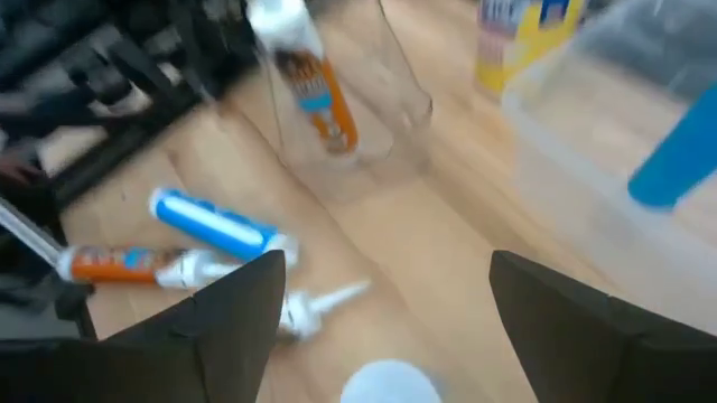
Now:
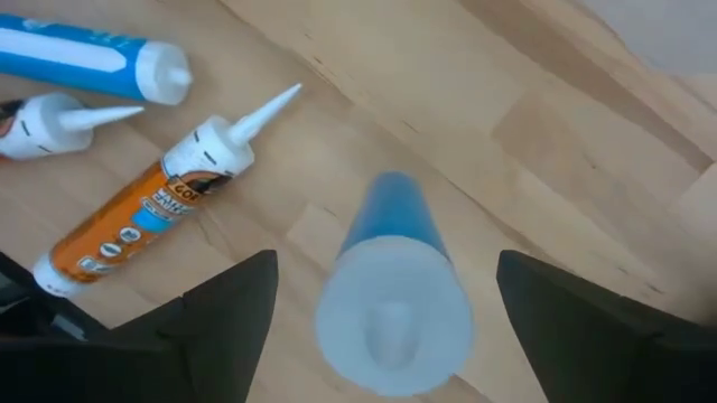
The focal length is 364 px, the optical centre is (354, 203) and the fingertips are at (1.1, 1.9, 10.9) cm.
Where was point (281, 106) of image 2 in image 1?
[352, 295]
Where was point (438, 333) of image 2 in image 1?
out of view
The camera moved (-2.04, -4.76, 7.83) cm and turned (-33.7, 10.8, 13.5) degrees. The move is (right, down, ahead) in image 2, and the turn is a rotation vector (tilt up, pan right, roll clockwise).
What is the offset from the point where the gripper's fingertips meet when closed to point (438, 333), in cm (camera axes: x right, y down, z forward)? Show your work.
Same point in image 1: out of view, so can't triangulate
Estimated depth ≈ 10.2 cm
Right of the camera = (x − centre x) × depth ÷ focal length = (438 − 354) × 10.2 ÷ 364 = 2.4 cm
Down from the camera = (y − centre y) × depth ÷ focal length = (333 − 203) × 10.2 ÷ 364 = 3.6 cm
Offset = (right, down, depth) − fingertips = (2.4, 3.6, 10.2) − (1.1, 1.9, 10.9) = (1.3, 1.7, -0.7) cm
If I closed now, would that point be between the fingertips? maybe
